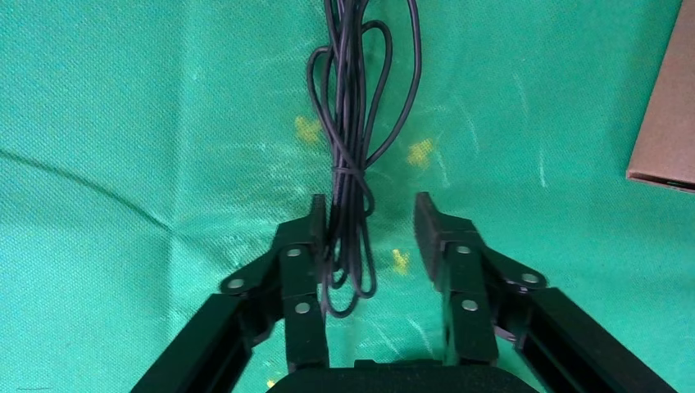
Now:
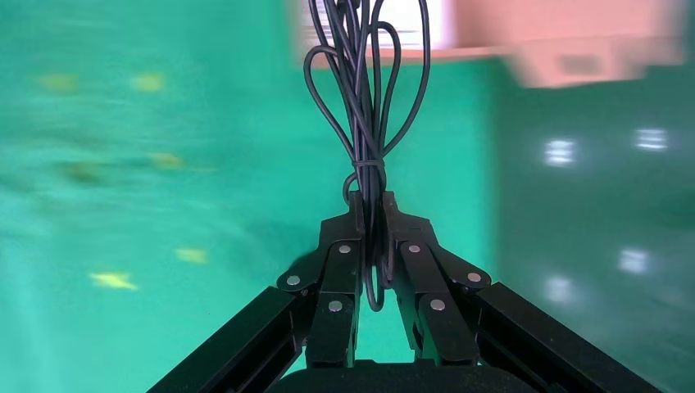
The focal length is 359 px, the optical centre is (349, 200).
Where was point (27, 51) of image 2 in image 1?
[299, 84]
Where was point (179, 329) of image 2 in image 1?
out of view
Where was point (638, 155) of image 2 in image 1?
out of view
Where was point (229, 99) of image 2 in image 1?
[515, 194]
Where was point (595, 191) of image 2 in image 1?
out of view
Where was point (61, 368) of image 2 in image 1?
out of view
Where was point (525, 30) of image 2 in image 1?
out of view
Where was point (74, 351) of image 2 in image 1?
out of view
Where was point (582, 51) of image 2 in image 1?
out of view
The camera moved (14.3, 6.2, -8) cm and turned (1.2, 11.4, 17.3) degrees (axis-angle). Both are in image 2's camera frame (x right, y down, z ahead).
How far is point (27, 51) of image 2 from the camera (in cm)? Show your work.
In image 1: (299, 84)
Lens distortion: small
Corrected for the turn = (299, 84) rotated by (-1.2, -11.4, -17.3) degrees = (191, 118)
Shift in x = 191 − 27 = 164 px
Pixels from centre = 191 − 349 = -158 px
Depth = (focal length × move right − pixels from centre × move ahead) ÷ shift = (359 × 14.3 − (-158) × (-8)) ÷ 164 = (5133.7 − 1264) ÷ 164 = 3869.7 ÷ 164 = 23.6 cm
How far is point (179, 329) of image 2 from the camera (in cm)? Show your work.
In image 1: out of view, so can't triangulate
Depth ≈ 29.7 cm
